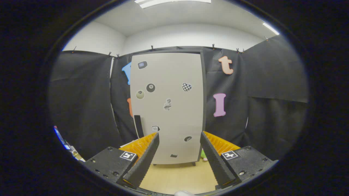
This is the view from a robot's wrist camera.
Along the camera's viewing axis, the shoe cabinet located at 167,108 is 38.6 centimetres out.
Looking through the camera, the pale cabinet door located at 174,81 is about 38.0 centimetres away.
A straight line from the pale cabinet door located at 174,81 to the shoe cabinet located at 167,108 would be 14.1 centimetres long.
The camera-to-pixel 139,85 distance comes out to 36.0 centimetres.
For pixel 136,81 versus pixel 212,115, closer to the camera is pixel 136,81.
